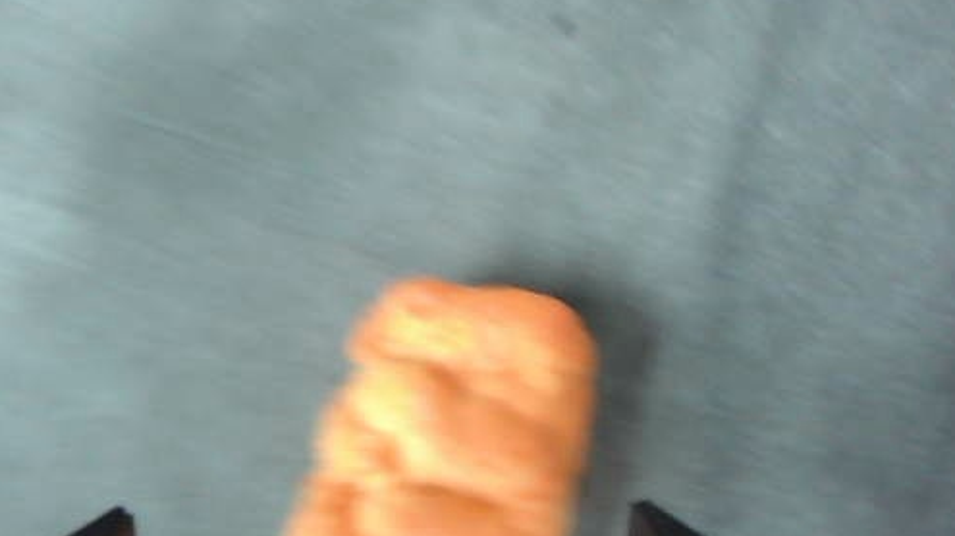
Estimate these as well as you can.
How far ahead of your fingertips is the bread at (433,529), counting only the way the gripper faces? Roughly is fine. Roughly 4 centimetres.
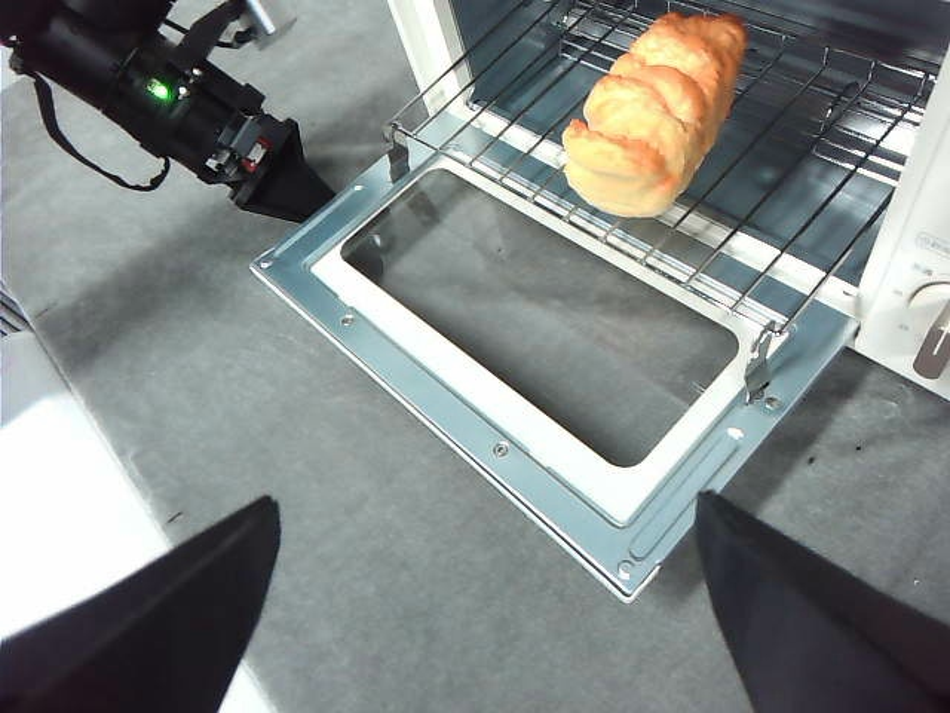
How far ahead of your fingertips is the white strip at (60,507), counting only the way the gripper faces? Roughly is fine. Roughly 23 centimetres.
